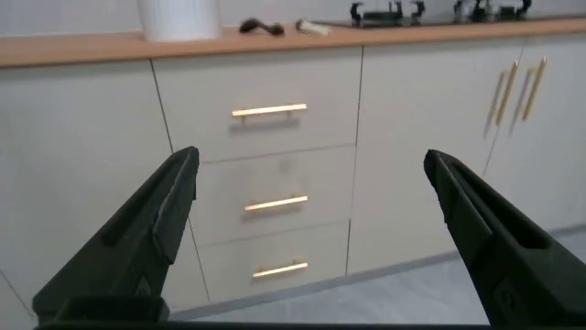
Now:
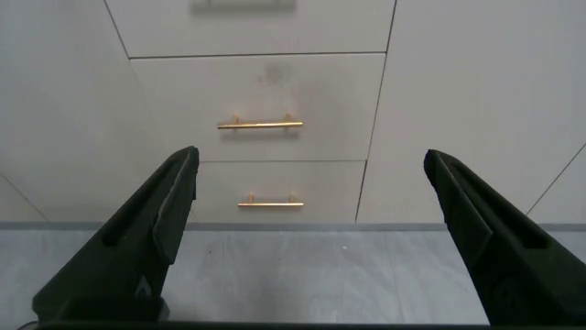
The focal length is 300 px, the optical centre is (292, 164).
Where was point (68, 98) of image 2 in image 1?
[118, 204]
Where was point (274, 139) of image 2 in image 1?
[283, 214]
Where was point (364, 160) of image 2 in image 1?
[348, 219]
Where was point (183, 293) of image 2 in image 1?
out of view
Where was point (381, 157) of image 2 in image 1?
[359, 214]
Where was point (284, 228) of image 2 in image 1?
[287, 294]
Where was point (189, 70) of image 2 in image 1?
[226, 170]
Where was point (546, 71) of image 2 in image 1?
[446, 144]
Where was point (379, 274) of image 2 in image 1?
[375, 313]
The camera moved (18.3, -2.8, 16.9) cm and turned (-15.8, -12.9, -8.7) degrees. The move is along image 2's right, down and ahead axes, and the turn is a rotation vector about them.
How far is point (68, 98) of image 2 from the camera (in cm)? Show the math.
In image 1: (118, 204)
Lens distortion: small
With the camera's turn undone = (118, 204) rotated by (15.8, 12.9, 8.7) degrees = (200, 101)
Parallax in x = 200 − 68 = 132 px
Pixels from centre = 200 − 292 = -92 px
Depth = (focal length × move right − pixels from centre × move ahead) / parallax = (300 × 18.3 − (-92) × 16.9) / 132 = (5490 − (-1554.8)) / 132 = 7044.8 / 132 = 53.4 cm
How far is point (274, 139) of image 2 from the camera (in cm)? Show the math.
In image 1: (283, 214)
Lens distortion: small
With the camera's turn undone = (283, 214) rotated by (15.8, 12.9, 8.7) degrees = (350, 134)
Parallax in x = 350 − 274 = 76 px
Pixels from centre = 350 − 292 = 58 px
Depth = (focal length × move right − pixels from centre × move ahead) / parallax = (300 × 18.3 − 58 × 16.9) / 76 = (5490 − 980.2) / 76 = 4509.8 / 76 = 59.3 cm
